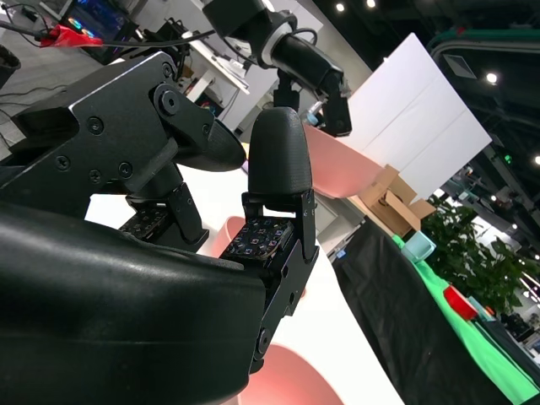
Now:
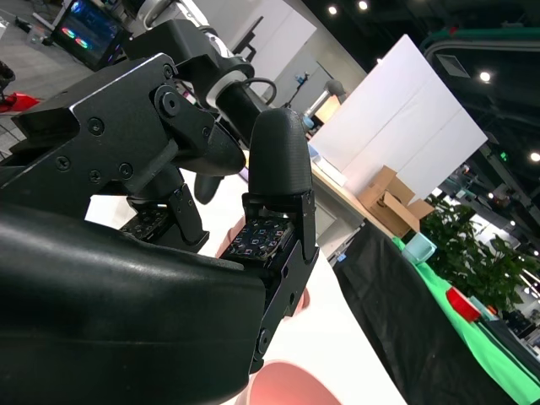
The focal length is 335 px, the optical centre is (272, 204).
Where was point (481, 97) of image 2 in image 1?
[487, 98]
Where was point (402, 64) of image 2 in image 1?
[408, 63]
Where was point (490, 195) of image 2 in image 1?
[493, 197]
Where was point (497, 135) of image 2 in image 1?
[502, 137]
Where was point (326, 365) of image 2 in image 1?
[321, 355]
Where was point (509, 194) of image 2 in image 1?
[512, 197]
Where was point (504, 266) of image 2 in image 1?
[505, 268]
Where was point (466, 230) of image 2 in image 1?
[467, 232]
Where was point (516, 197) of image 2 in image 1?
[519, 201]
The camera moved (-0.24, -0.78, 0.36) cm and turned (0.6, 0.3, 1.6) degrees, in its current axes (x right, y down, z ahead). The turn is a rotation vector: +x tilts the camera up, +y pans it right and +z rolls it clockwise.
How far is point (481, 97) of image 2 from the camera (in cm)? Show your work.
Same point in image 1: (487, 98)
Lens distortion: small
Corrected for the turn = (487, 98) rotated by (-0.6, -0.3, -1.6) degrees = (481, 96)
Shift in y = 96 - 97 = -1 px, too small to triangulate
Estimated depth ≈ 448.6 cm
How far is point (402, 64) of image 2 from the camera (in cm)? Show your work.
Same point in image 1: (408, 63)
Lens distortion: small
Corrected for the turn = (408, 63) rotated by (-0.6, -0.3, -1.6) degrees = (401, 64)
Shift in x = 401 - 402 = -1 px, too small to triangulate
Estimated depth ≈ 217.0 cm
